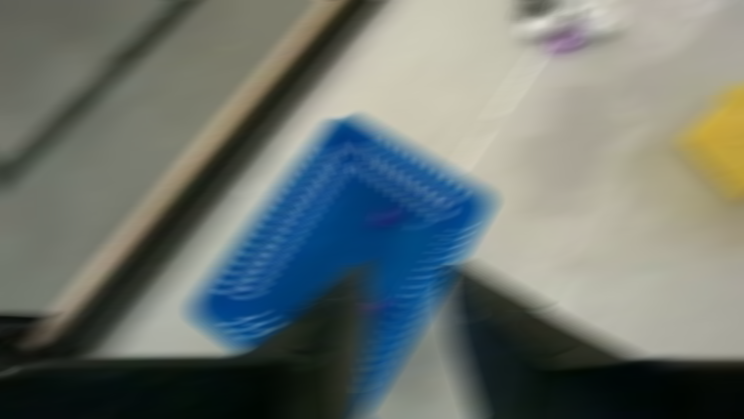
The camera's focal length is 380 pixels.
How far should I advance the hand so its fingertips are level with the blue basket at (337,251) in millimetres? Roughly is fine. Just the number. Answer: 155
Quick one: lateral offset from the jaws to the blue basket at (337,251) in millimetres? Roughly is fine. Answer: left 38
